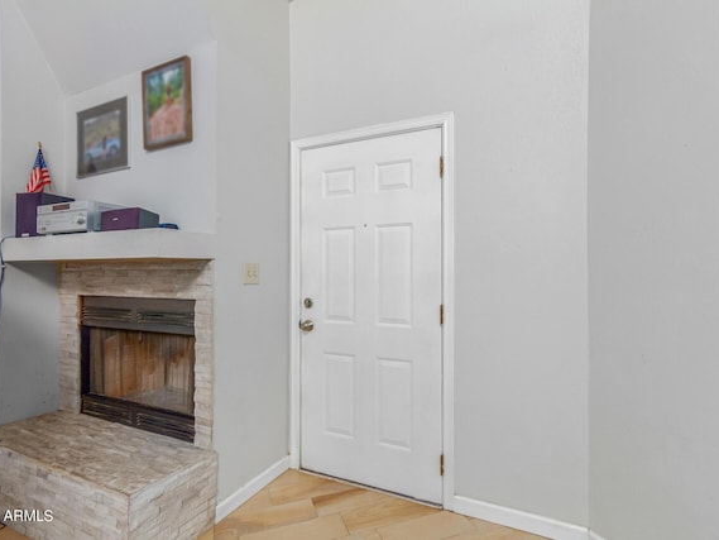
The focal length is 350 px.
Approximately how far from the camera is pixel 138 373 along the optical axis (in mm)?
2182

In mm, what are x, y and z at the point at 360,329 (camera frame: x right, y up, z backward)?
(11, -357, -2082)

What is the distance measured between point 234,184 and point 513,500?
2.18 metres

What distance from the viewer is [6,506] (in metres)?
1.79

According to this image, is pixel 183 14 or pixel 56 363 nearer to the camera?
pixel 183 14

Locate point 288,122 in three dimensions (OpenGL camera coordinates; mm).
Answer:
(-459, 964, -2282)

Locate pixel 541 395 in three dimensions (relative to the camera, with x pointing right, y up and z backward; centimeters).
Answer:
(88, -60, -165)

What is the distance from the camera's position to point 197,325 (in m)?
1.83

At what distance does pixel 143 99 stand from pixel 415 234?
1.73 m

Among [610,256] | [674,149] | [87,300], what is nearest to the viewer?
[674,149]

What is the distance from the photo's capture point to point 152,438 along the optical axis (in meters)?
1.96

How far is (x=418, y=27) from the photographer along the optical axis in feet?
6.27

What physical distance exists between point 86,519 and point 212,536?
0.54 meters

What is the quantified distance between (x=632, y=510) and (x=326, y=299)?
5.61 feet

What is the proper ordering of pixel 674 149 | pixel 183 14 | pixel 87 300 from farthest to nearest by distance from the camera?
pixel 87 300
pixel 183 14
pixel 674 149

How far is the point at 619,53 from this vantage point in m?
1.40

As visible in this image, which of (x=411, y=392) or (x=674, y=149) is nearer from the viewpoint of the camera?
(x=674, y=149)

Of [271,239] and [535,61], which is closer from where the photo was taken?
[535,61]

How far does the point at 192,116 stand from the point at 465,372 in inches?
77.9

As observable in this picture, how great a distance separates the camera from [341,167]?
2129 mm

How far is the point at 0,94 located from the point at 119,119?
67 centimetres

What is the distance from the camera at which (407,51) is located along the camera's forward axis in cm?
194

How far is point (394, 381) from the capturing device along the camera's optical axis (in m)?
1.99
